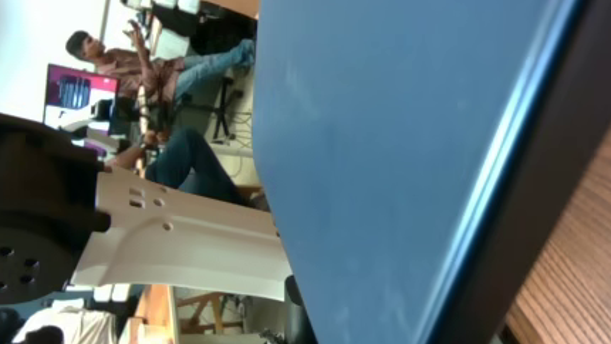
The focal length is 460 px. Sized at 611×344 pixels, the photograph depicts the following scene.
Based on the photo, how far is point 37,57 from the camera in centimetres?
331.5

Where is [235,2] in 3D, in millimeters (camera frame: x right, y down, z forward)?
(-118, -285, 794)

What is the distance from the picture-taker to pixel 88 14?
332.1cm

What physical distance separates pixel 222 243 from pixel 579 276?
285mm

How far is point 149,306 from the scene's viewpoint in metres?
1.815

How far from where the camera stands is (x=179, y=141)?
2054 mm

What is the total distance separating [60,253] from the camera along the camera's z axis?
246 millimetres

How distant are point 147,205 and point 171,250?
0.033 m

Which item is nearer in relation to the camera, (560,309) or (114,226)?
(114,226)

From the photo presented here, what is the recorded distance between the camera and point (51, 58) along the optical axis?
3.334m

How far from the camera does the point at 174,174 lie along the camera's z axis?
6.649 ft

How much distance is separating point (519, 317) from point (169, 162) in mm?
1810

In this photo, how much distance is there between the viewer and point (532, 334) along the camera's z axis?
388mm

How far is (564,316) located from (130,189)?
35.0cm

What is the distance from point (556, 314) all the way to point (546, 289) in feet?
0.073

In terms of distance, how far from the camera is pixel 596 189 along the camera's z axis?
362 millimetres

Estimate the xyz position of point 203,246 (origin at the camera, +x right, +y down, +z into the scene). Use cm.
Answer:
(-6.8, 5.0, 30.9)

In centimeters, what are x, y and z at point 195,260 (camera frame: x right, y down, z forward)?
(-7.4, 6.0, 31.0)

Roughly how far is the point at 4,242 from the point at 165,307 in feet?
4.917

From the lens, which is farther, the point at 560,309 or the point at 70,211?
the point at 560,309
